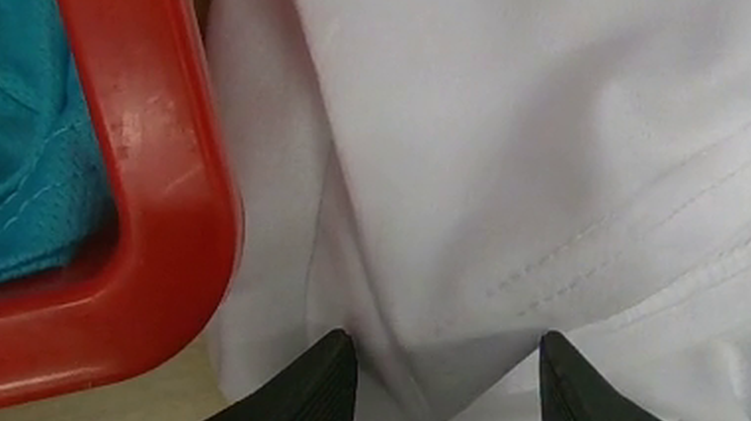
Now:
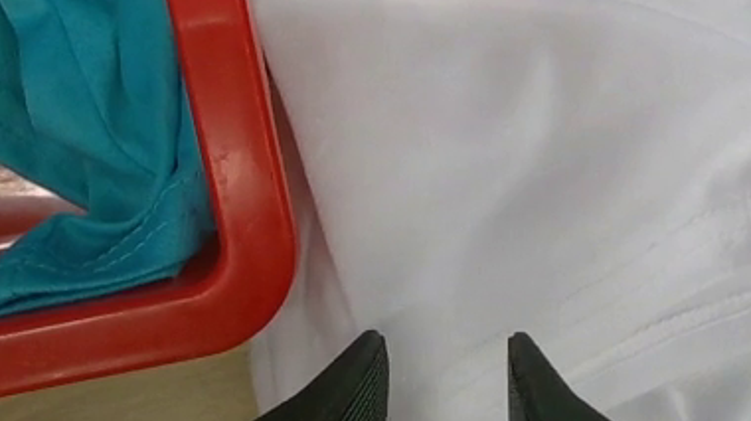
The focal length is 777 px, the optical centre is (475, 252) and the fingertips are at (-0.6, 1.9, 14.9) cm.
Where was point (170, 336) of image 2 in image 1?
[54, 358]
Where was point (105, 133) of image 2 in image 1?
out of view
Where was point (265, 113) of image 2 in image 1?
[178, 14]
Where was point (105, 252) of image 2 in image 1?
out of view
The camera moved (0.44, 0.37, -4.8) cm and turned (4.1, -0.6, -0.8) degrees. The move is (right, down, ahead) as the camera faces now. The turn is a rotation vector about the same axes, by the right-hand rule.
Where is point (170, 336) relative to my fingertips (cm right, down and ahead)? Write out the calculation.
In image 1: (54, 358)
Lens distortion: small
Without the rotation = (54, 358) rotated by (-4.1, 0.6, 0.8) degrees = (58, 409)
Shift in x = 58 - 170 = -112 px
Pixels from centre = 58 - 475 = -417 px
Depth = (focal length * move right - pixels from centre * move ahead) / shift = (777 * 0.44 - (-417) * (-4.8)) / (-112) = (341.88 - 2001.6) / (-112) = -1659.72 / (-112) = 14.8 cm
Right of the camera = (x - centre x) * depth / focal length = (170 - 475) * 14.8 / 777 = -5.8 cm
Down from the camera = (y - centre y) * depth / focal length = (336 - 252) * 14.8 / 777 = 1.6 cm
From the fingertips = (right, down, depth) - fingertips = (-5.8, 1.6, 14.8) - (-0.6, 1.9, 14.9) = (-5.2, -0.3, -0.1) cm
Between the fingers? no
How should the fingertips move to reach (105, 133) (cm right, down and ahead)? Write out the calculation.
In image 1: out of view, so can't triangulate
Depth by eye ~ 16.9 cm
Right of the camera = (x - centre x) * depth / focal length = (105 - 475) * 16.9 / 777 = -8.0 cm
Down from the camera = (y - centre y) * depth / focal length = (133 - 252) * 16.9 / 777 = -2.6 cm
From the fingertips = (right, down, depth) - fingertips = (-8.0, -2.6, 16.9) - (-0.6, 1.9, 14.9) = (-7.4, -4.5, 2.0) cm
Between the fingers? no
